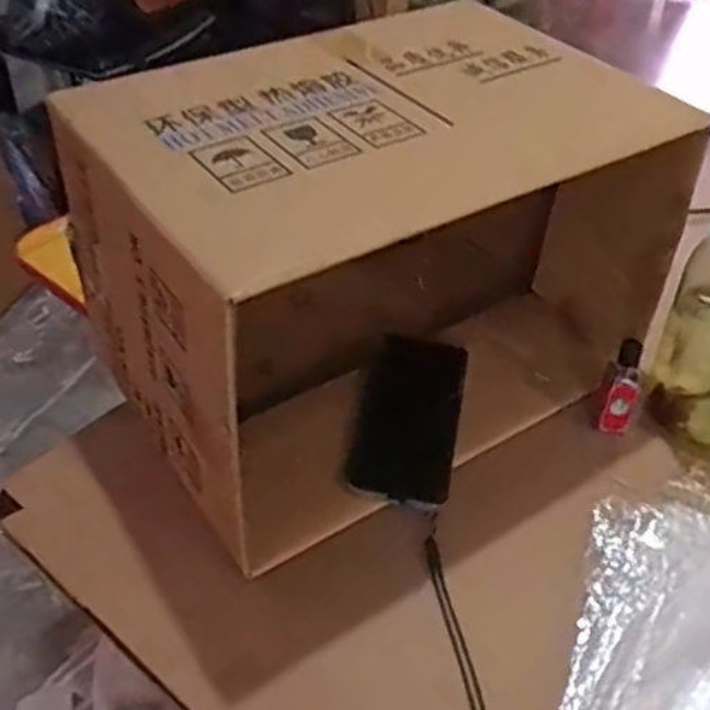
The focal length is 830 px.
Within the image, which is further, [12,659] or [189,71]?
[12,659]

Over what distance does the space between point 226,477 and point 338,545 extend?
106 millimetres

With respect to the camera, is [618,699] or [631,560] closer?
[618,699]

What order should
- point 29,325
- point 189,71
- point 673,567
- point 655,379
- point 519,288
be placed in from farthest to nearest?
point 29,325, point 519,288, point 655,379, point 189,71, point 673,567

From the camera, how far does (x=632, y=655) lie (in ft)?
1.727

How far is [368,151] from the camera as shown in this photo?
0.533 metres

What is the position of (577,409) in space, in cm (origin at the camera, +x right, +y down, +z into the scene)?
(18.8, 4.6, 69.4)

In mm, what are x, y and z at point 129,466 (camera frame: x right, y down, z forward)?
(-168, 83, 625)

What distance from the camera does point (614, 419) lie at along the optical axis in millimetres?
666

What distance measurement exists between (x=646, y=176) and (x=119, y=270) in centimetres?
40.2

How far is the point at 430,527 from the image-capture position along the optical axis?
0.604 metres

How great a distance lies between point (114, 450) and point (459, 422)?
27.2 cm

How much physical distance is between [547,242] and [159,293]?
1.181ft

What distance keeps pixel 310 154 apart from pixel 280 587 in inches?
11.61

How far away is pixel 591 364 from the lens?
2.332ft

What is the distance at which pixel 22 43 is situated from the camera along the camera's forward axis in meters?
2.174

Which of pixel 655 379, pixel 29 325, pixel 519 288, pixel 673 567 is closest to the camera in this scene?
pixel 673 567

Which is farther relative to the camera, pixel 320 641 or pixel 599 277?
pixel 599 277

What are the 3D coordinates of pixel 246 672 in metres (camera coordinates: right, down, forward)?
(-0.069, 0.202, 0.529)

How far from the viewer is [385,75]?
61.0cm

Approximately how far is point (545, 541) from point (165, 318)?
321 mm

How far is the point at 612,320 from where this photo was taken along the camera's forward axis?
73.0 cm

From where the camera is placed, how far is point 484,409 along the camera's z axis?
67.8 centimetres
